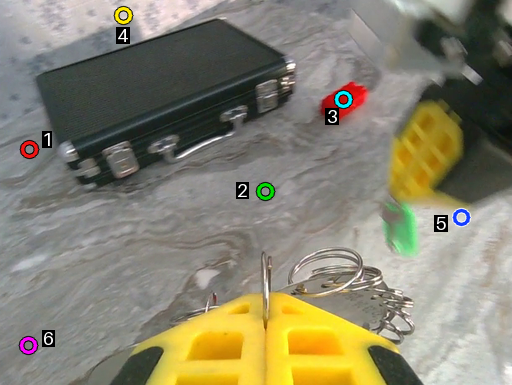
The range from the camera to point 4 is 58.7 centimetres.
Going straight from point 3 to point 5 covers 20.7 centimetres.
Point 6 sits 27.2 centimetres from the camera.
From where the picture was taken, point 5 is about 32.5 centimetres away.
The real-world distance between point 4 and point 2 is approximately 46.2 centimetres.
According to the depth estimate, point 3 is 43.6 centimetres from the camera.
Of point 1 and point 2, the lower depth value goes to point 2.
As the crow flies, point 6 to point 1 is 27.7 centimetres.
